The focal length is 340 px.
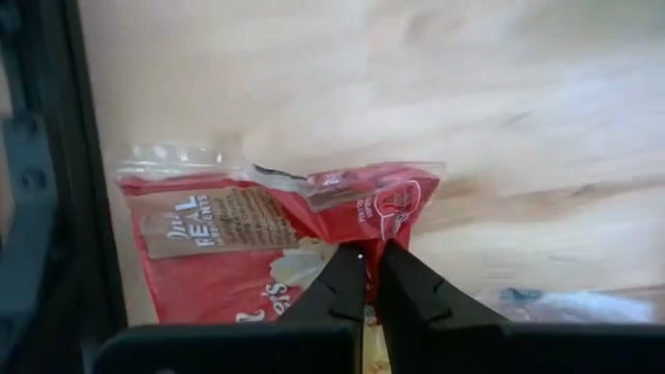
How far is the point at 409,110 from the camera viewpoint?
153mm

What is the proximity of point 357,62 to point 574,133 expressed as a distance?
10.0 cm

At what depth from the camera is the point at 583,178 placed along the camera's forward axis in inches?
5.73

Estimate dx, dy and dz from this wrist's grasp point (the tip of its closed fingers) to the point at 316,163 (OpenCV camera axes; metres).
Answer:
(-0.019, -0.032, 0.049)

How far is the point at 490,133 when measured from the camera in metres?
0.15

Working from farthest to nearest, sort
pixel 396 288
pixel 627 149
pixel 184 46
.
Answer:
1. pixel 184 46
2. pixel 627 149
3. pixel 396 288

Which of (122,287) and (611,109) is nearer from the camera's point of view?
(611,109)

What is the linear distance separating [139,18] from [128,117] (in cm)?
5.0

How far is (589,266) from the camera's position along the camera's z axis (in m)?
0.15

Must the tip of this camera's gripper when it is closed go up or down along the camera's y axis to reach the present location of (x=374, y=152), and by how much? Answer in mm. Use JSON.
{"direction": "up", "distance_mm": 37}

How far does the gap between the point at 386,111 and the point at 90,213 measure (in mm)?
151

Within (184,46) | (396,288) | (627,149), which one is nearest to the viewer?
(396,288)

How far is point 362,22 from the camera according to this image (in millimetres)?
154

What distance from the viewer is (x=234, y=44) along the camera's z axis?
0.531 feet

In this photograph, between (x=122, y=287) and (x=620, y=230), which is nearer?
(x=620, y=230)

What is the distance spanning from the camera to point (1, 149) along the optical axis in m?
0.16

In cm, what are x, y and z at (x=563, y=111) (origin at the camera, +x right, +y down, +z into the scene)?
(10.0, -3.4, 14.6)

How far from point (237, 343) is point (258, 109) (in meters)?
0.14

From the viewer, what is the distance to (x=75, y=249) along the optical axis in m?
0.16

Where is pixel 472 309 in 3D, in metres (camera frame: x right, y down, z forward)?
(0.026, 0.022, 0.063)

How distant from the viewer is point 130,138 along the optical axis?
0.554 ft

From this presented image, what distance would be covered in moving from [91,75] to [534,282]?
0.24 m

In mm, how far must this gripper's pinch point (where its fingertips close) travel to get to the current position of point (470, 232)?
66

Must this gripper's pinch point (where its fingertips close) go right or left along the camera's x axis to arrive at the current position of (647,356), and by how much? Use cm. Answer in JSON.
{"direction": "right", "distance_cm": 2.4}

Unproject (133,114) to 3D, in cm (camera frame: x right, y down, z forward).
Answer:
(-10.2, -3.8, 16.9)

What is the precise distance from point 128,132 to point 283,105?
8.1 centimetres
